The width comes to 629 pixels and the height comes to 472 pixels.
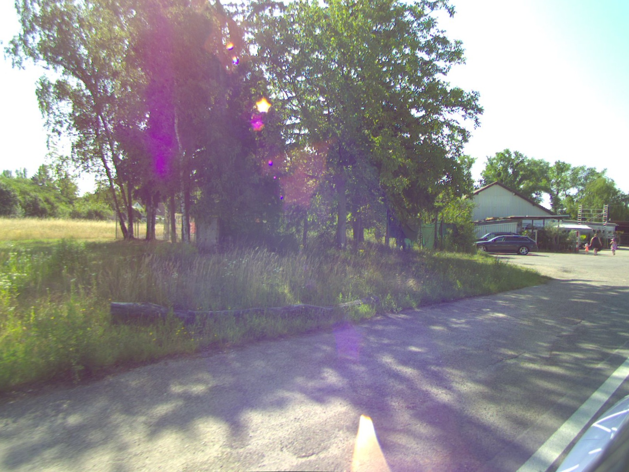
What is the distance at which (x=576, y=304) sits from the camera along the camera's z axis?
8931 millimetres

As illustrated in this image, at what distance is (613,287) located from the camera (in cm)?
1211

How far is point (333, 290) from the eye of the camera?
7.99m

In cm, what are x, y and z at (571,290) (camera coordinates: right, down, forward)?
(709, 145, 1124)

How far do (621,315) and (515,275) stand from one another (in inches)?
235

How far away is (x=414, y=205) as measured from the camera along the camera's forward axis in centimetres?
1870

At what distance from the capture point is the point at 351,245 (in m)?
18.9

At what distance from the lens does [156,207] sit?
79.9 feet

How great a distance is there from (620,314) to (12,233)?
26.7 m

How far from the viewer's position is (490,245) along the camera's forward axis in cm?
3179

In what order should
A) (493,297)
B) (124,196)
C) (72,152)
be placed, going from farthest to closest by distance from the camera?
1. (124,196)
2. (72,152)
3. (493,297)

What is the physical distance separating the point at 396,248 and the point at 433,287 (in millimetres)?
12829

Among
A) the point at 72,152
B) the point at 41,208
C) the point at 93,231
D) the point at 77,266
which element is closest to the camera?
the point at 77,266

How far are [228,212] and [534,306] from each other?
965cm

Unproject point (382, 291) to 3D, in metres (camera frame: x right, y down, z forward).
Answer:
(1.50, 1.18, 8.78)

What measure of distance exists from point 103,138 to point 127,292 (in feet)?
25.9

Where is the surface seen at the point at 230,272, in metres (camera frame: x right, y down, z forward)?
(-1.50, 0.63, 6.86)

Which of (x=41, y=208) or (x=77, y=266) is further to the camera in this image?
(x=41, y=208)

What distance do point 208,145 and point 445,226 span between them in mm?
17434

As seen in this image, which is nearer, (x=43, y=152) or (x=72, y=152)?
(x=72, y=152)

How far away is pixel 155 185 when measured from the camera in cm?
1657

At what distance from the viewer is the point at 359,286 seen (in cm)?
852

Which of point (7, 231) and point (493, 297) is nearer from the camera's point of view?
point (493, 297)
